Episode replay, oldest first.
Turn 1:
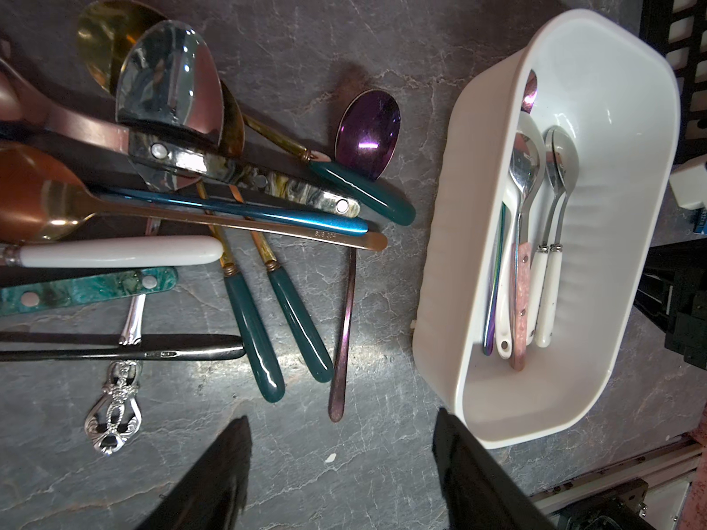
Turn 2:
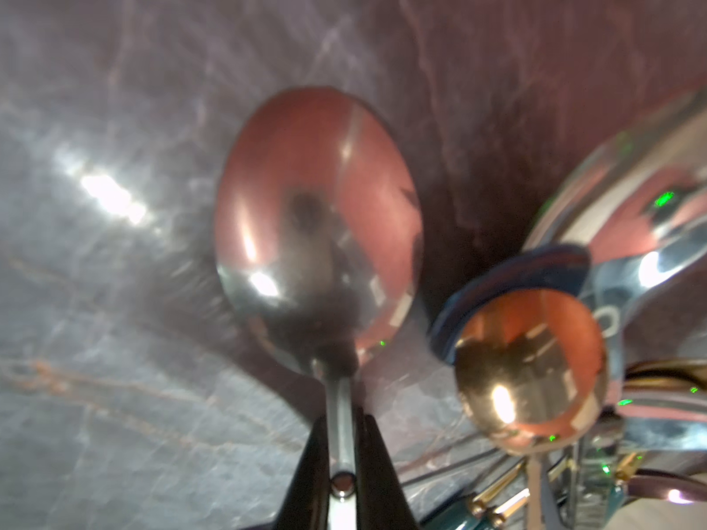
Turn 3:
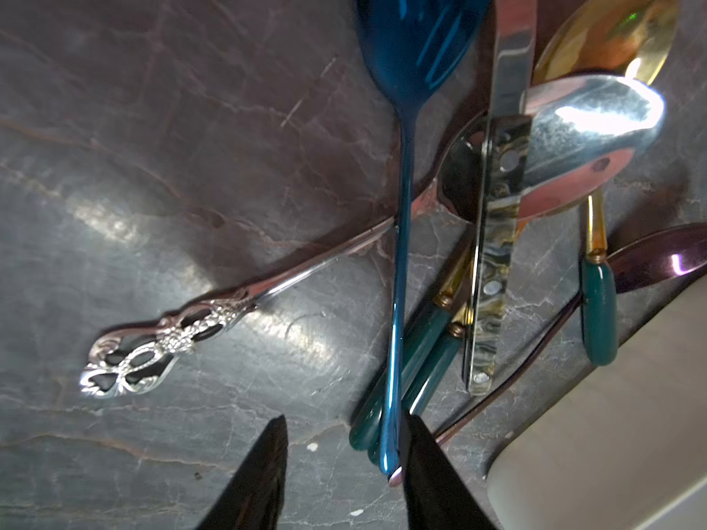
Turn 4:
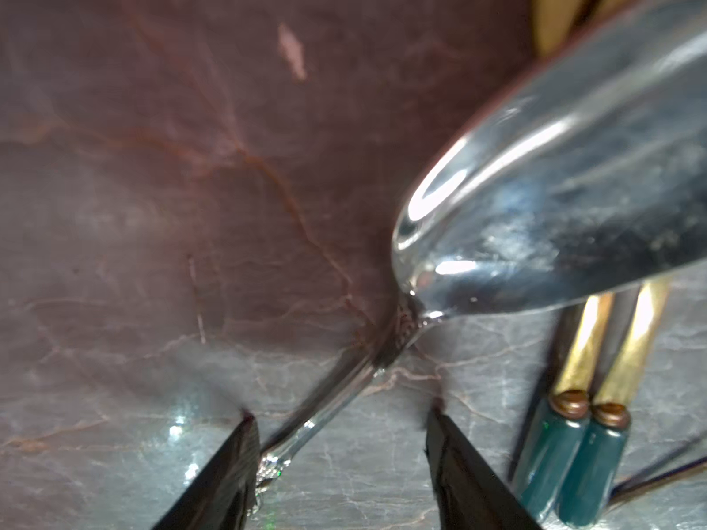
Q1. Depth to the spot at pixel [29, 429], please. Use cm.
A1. 9.1

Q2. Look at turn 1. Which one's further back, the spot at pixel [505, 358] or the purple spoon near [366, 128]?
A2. spot at pixel [505, 358]

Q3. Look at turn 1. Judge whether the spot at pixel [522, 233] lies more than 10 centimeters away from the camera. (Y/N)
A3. Y

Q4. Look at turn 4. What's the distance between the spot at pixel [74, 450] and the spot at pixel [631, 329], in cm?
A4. 17.0

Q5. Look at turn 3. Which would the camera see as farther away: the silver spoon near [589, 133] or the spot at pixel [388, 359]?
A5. spot at pixel [388, 359]

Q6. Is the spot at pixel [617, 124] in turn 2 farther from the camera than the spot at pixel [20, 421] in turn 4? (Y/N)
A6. N

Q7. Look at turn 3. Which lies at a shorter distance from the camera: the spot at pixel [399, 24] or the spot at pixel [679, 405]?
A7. spot at pixel [399, 24]

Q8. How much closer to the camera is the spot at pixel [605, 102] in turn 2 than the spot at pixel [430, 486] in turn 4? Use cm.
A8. 2.1

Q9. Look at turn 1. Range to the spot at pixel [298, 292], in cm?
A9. 19.2

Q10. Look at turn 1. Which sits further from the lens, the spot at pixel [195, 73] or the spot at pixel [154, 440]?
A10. spot at pixel [154, 440]

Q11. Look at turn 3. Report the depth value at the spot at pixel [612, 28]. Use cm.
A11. 8.3

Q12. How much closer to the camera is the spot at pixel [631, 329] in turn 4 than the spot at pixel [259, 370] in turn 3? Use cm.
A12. 5.4

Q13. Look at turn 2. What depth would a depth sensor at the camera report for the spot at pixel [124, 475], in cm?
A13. 8.7

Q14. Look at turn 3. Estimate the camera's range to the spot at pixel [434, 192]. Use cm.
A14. 11.0

